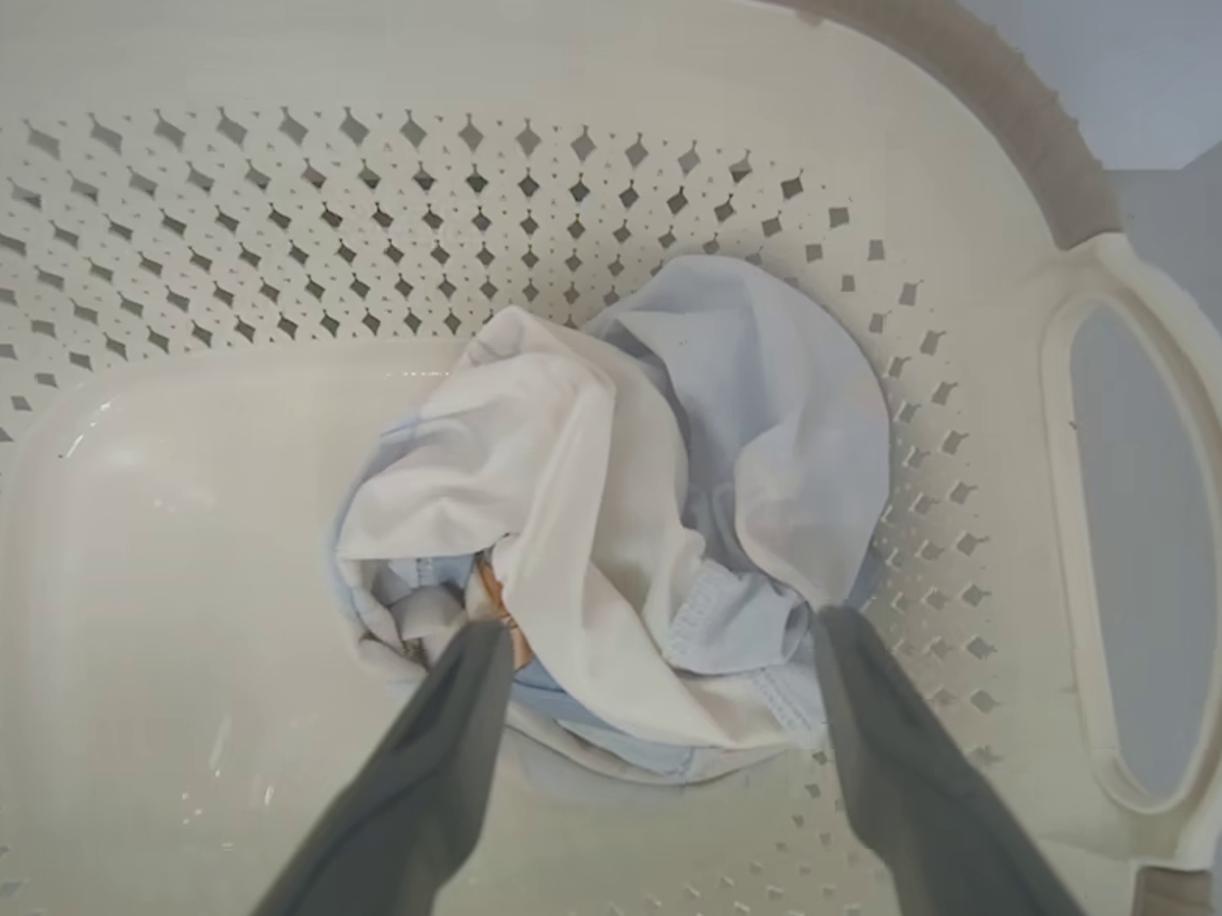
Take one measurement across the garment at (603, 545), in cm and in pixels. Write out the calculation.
Real size ~ 13.6 cm
Opposite edges: (550, 745), (679, 261)
Size in the image = sqrt((679 - 550)**2 + (745 - 261)**2) = 501 px
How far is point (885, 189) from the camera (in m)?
0.16
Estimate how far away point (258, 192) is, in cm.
16.9
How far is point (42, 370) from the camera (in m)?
0.20
